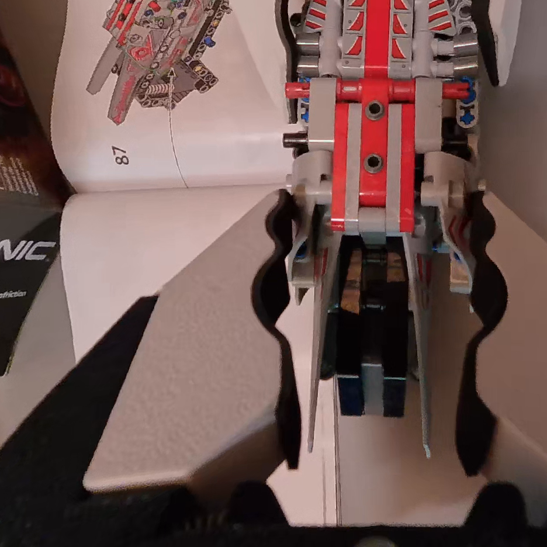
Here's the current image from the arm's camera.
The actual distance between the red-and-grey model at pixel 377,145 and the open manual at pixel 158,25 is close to 16 cm.
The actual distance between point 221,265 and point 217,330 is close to 2 cm.
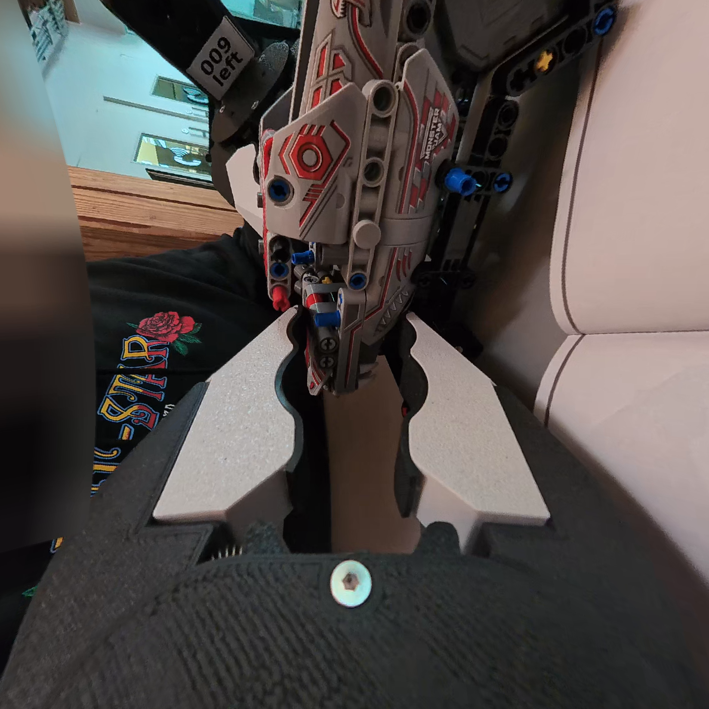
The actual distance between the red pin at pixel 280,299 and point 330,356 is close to 3 cm.
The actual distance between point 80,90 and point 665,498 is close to 518 cm.
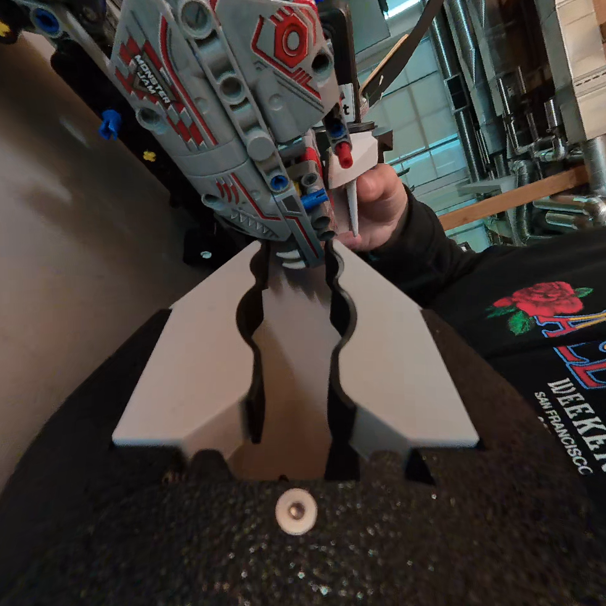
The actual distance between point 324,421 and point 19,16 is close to 26 cm.
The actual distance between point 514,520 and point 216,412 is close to 5 cm.
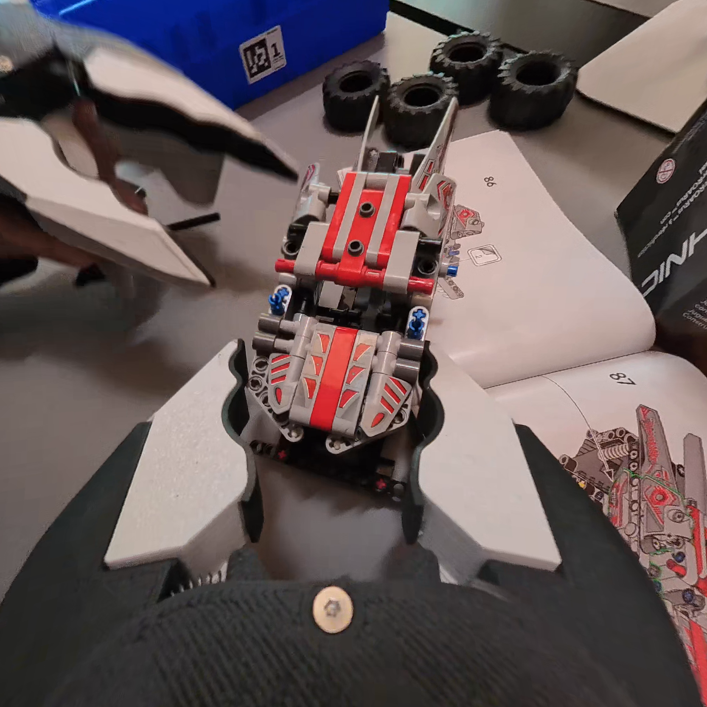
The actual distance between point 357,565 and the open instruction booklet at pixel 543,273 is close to 19 cm.
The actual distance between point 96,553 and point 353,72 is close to 36 cm.
